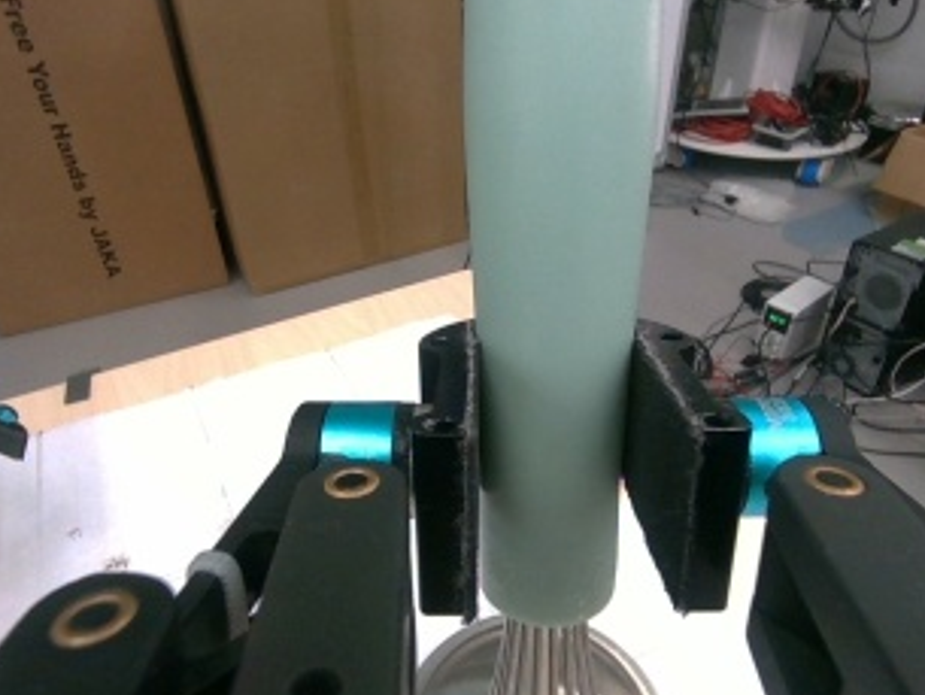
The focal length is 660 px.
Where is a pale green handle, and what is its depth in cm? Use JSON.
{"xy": [559, 40], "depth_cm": 7.5}
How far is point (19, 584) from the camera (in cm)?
43.0
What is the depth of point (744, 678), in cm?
37.0
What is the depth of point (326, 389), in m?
0.586
